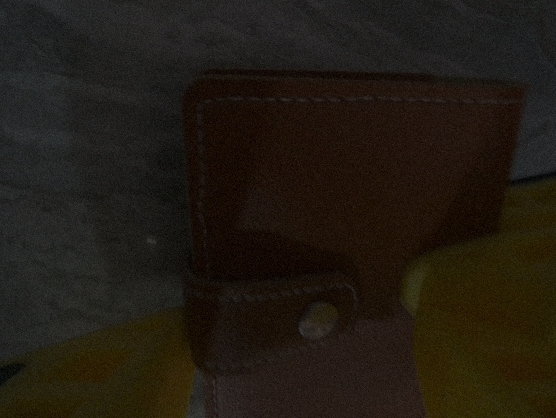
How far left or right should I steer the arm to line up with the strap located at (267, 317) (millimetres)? 8 mm to the left
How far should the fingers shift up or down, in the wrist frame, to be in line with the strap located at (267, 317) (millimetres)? 12 mm up
